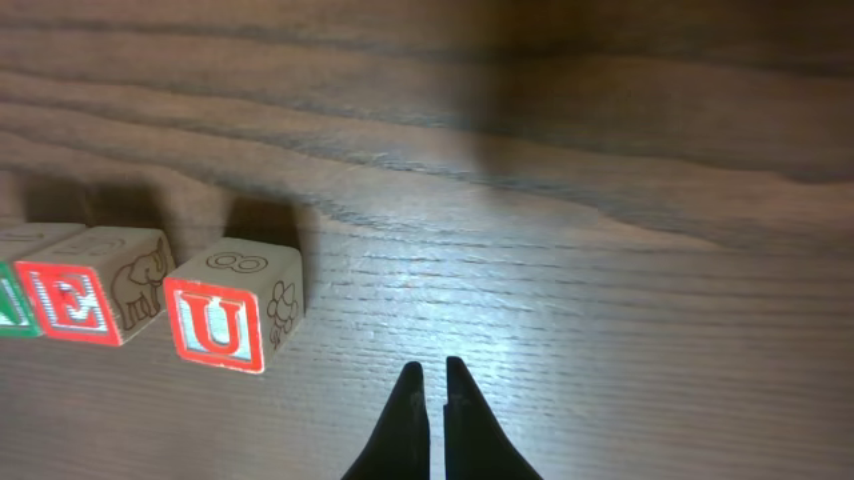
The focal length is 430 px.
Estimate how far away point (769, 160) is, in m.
0.111
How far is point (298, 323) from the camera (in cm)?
15.2
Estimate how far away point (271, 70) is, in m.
0.125
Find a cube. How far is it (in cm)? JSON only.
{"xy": [235, 288], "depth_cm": 12.3}
